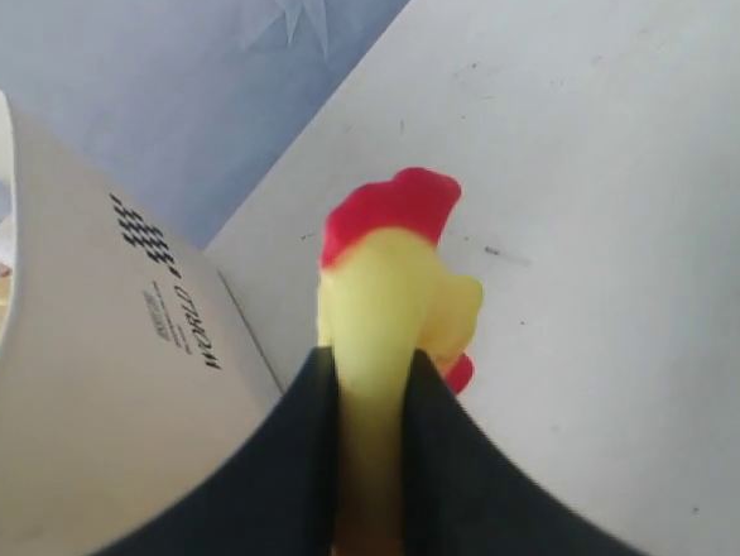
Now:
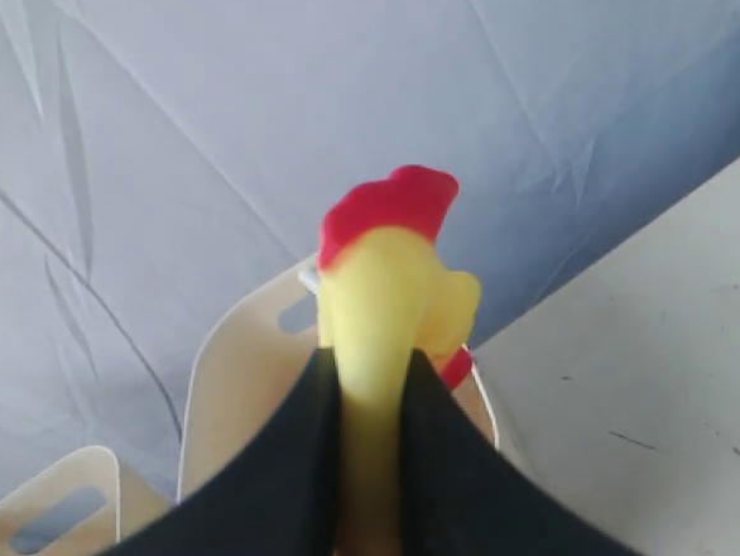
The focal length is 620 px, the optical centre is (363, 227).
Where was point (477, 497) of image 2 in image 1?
on the gripper
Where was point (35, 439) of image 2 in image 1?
out of view
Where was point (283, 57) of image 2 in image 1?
out of view
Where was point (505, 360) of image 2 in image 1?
[243, 240]
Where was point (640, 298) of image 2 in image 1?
[378, 117]
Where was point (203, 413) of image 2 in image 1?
out of view
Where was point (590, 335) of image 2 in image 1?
[329, 177]
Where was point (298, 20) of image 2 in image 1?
out of view
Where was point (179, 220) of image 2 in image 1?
out of view
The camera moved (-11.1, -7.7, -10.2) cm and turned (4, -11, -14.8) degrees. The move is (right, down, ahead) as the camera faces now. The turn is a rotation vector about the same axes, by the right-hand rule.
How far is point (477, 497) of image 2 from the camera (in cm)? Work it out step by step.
Match in image 1: it moves with the camera, so can't triangulate
Depth by eye ≈ 7.0 cm
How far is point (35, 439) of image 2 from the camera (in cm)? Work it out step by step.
Match in image 1: out of view, so can't triangulate
Depth by eye ≈ 59.5 cm
